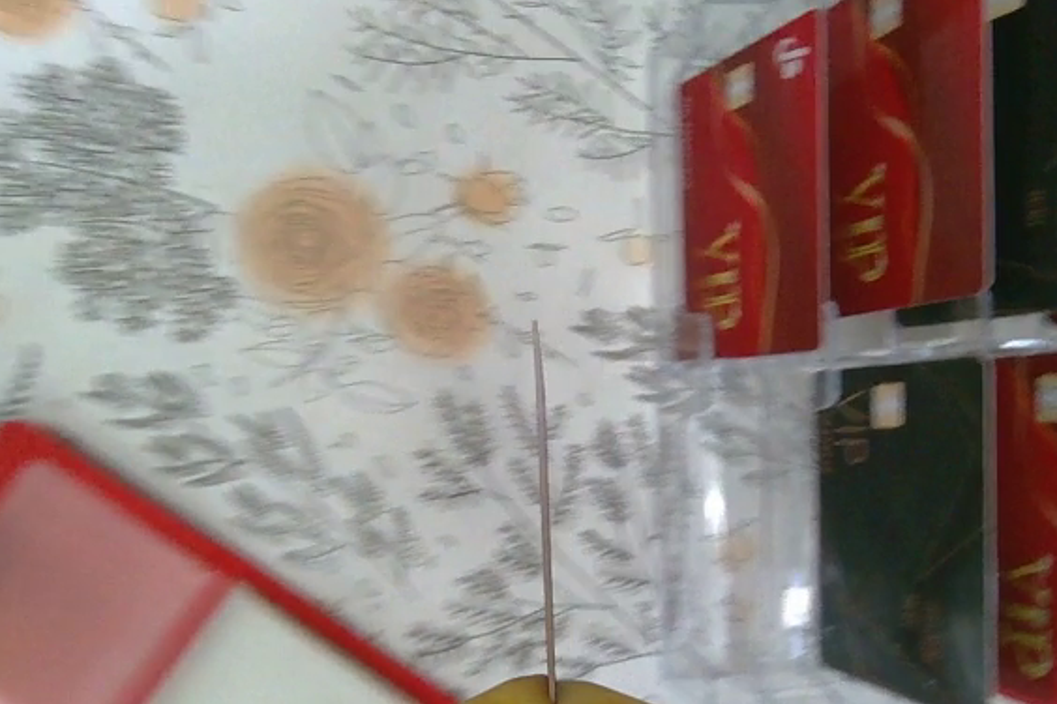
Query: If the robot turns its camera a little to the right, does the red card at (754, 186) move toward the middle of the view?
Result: yes
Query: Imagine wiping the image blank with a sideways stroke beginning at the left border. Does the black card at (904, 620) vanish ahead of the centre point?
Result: no
